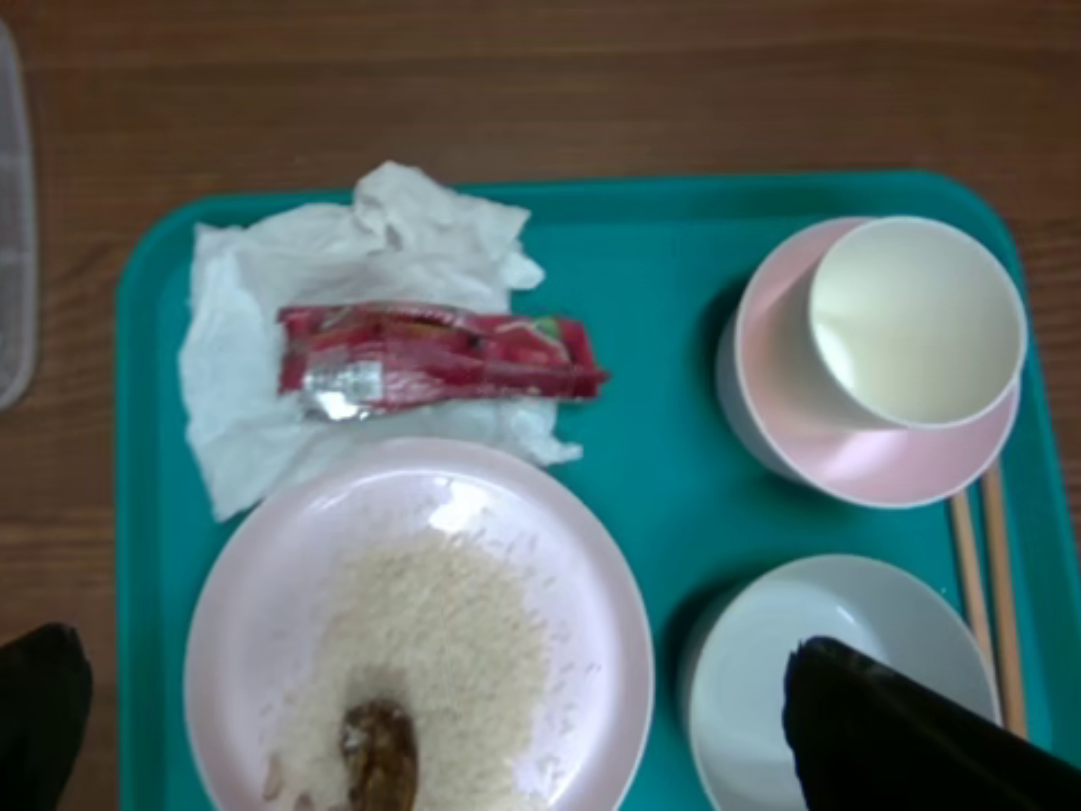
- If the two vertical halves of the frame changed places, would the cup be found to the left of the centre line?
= yes
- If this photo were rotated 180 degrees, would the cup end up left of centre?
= yes
